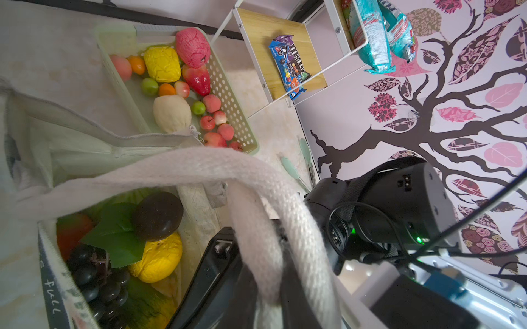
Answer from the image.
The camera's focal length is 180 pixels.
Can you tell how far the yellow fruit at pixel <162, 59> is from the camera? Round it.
roughly 36 cm
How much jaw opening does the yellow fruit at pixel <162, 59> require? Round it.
roughly 6 cm
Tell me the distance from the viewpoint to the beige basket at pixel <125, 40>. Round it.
roughly 33 cm
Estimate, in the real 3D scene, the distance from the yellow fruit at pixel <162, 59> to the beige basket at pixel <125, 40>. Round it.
roughly 6 cm
